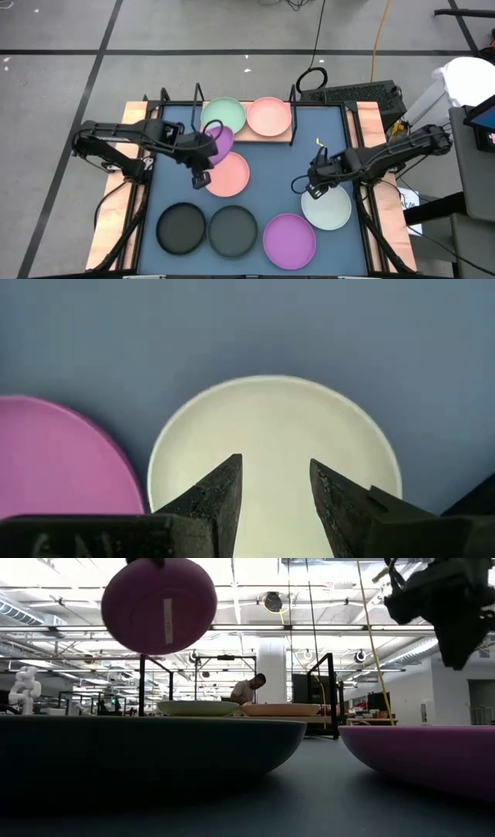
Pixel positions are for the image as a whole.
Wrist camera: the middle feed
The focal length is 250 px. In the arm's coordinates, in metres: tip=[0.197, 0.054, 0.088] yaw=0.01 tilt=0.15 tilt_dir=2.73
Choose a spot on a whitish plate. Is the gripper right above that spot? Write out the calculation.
Whitish plate: pixel (272, 445)
Where the gripper would land: (278, 408)
Offset right in the image ≈ -0.004 m
Offset up in the image ≈ -0.033 m
Image right, in the arm's axes = (cos(yaw), sin(yaw)) = (cos(0.01), sin(0.01)) = (1.000, 0.010)
Image up, in the arm's axes = (-sin(yaw), cos(yaw)) = (-0.010, 1.000)
Move = offset right · image right + offset up · image up = -0.004 · (1.000, 0.010) + (-0.033) · (-0.010, 1.000) = (-0.004, -0.033) m
New position = tip + move = (0.197, 0.054) + (-0.004, -0.033) = (0.193, 0.021) m
Length of the move = √((-0.004)² + (-0.033)²) = 0.033 m
Lined up (within 0.02 m)? 0.033 ≥ 0.02, so no
